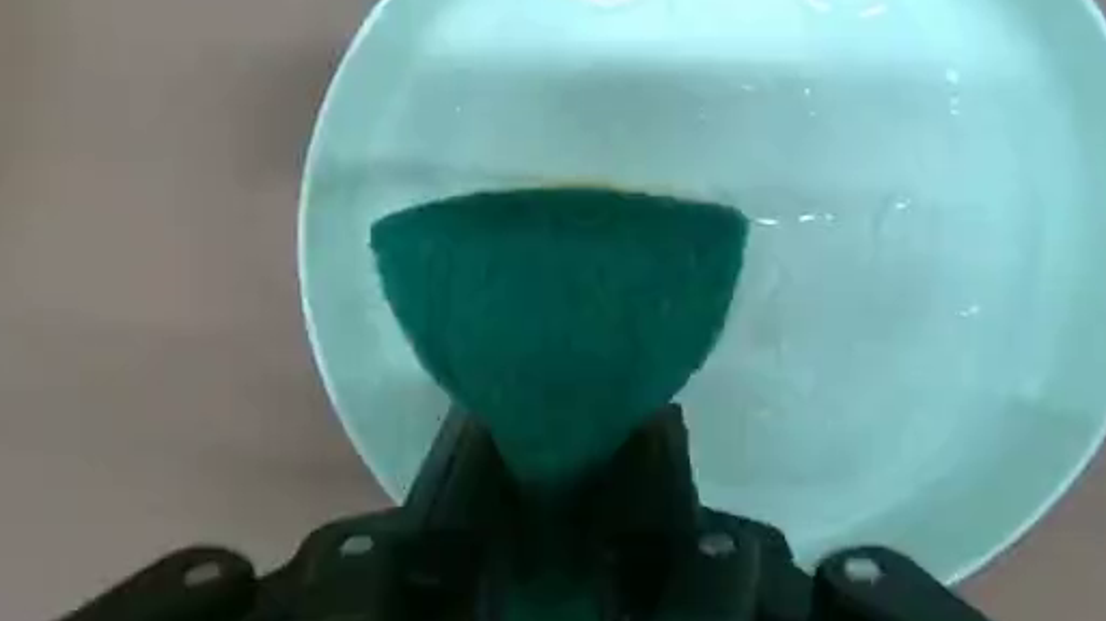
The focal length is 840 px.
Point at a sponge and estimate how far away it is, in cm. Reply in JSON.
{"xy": [559, 311], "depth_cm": 12.9}
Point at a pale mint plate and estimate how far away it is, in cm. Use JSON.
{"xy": [936, 203], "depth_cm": 18.9}
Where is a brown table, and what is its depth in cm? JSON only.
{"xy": [119, 376], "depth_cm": 20.8}
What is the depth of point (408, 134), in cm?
18.6
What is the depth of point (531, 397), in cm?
12.5
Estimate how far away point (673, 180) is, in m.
0.190
